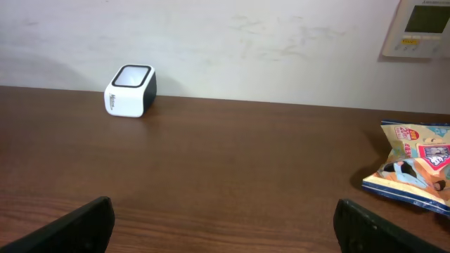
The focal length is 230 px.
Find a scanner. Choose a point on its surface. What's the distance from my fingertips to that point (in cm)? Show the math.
Where the fingertips would meet: at (222, 209), depth ≈ 9.5 cm
Scanner: at (131, 90), depth ≈ 50.0 cm
Forward = object depth − fingertip depth = 50.0 − 9.5 = 40.5 cm
Right of the fingertips ≈ -20.0 cm
Down from the fingertips ≈ -11.3 cm
Total distance = √(forward² + right² + down²) = √(40.5² + (-20.0)² + (-11.3)²) = 46.6 cm
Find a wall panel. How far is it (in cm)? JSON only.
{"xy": [422, 27], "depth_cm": 51.6}
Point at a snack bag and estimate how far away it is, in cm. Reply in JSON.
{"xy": [415, 166], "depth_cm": 34.1}
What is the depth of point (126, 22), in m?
0.558
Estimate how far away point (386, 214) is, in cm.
30.7
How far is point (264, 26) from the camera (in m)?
0.540
